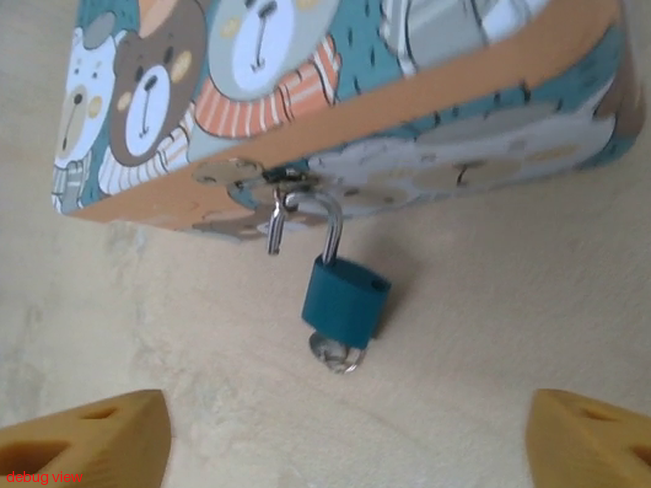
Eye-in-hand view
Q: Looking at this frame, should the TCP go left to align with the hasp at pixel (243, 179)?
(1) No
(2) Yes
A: (2) Yes
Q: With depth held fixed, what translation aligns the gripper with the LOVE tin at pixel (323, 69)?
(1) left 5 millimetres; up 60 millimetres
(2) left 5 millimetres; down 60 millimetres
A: (1) left 5 millimetres; up 60 millimetres
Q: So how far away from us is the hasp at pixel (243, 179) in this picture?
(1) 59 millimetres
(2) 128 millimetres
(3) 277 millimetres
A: (2) 128 millimetres
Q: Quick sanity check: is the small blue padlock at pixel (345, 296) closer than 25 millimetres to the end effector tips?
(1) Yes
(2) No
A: (2) No
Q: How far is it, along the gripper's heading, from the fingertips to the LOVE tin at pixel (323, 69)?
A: 27 millimetres
